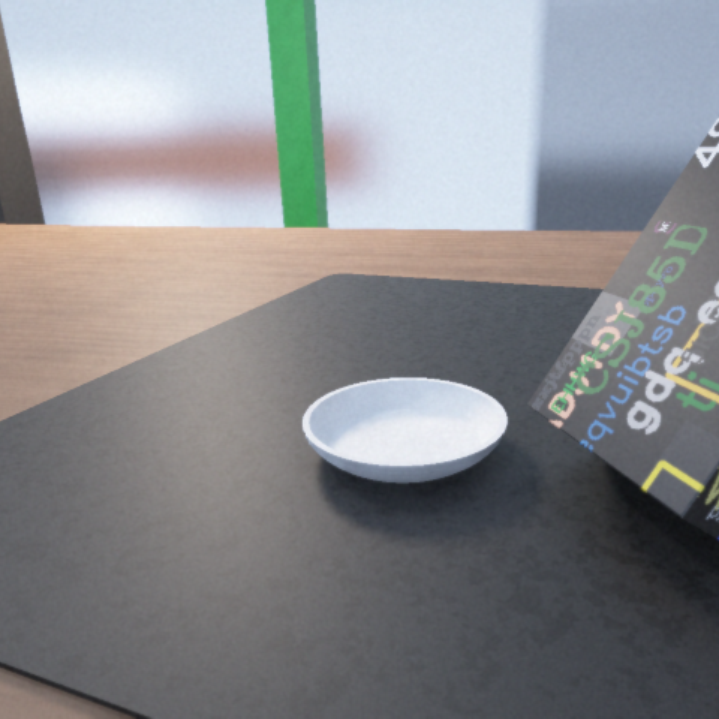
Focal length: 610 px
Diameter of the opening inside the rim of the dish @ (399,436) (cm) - 7.7 cm
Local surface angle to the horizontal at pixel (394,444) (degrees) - 0°
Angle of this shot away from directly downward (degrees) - 70°
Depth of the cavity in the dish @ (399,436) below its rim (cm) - 1.1 cm
